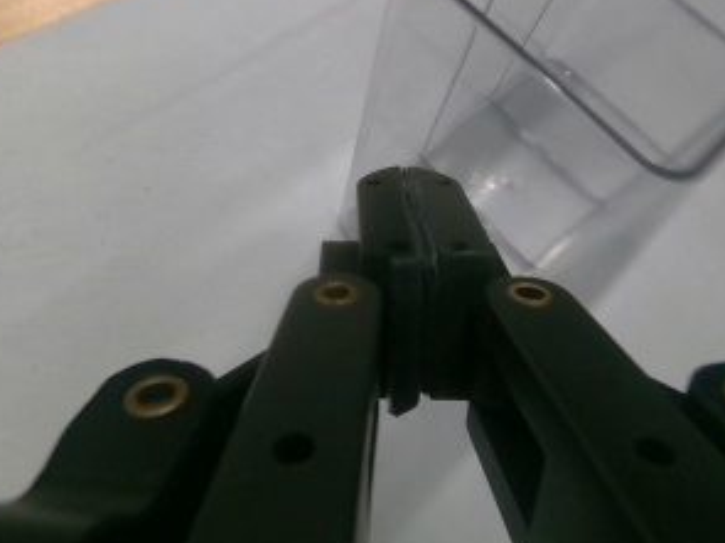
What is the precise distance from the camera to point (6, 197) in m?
0.167

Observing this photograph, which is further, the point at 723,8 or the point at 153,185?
the point at 723,8

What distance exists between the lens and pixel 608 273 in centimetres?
18.5

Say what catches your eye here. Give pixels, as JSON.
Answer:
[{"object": "clear container", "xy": [586, 82]}]

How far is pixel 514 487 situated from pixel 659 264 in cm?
14.6

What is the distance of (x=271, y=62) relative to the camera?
20.4 cm

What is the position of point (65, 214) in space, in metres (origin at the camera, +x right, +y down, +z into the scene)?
(-0.094, -0.018, 0.168)

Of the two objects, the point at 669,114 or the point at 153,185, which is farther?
the point at 669,114

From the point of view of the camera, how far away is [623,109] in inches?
8.49

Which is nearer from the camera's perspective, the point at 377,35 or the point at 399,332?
the point at 399,332

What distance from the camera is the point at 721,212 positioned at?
0.665 ft

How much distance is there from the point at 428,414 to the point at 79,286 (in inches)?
4.37

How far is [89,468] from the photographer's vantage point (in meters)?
0.055

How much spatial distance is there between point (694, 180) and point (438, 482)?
5.99 inches

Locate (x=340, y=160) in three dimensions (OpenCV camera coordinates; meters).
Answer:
(-0.008, -0.040, 0.192)

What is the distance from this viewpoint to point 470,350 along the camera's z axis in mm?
89

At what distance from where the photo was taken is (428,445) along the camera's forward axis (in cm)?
15.6

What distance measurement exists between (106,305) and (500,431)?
124 millimetres
